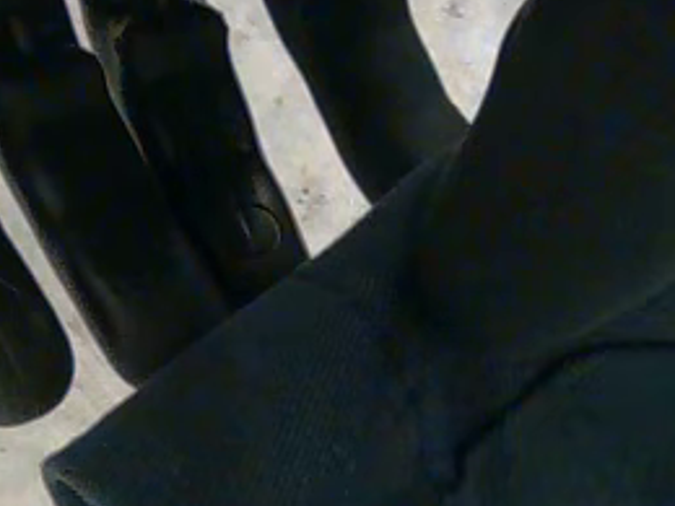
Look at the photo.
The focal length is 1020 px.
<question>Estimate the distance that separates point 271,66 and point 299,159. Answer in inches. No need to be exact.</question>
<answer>3 in</answer>
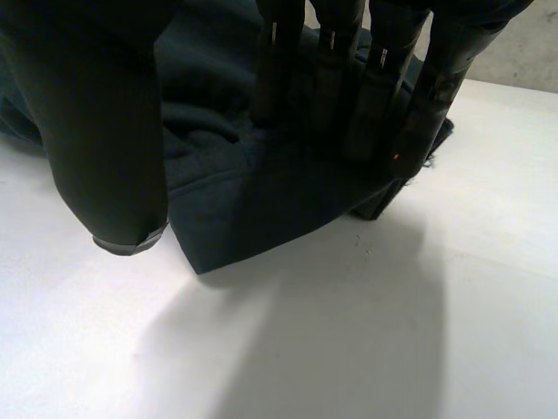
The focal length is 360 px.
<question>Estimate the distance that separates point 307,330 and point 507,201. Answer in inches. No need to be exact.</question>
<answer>7 in</answer>
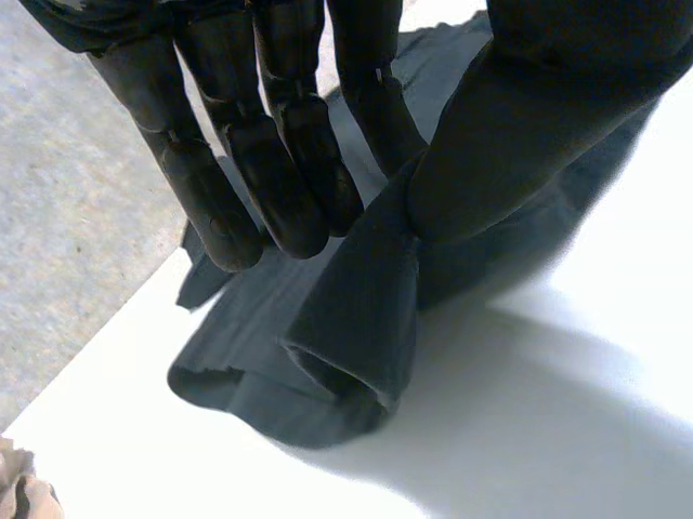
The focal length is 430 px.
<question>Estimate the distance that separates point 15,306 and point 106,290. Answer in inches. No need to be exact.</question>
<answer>4 in</answer>
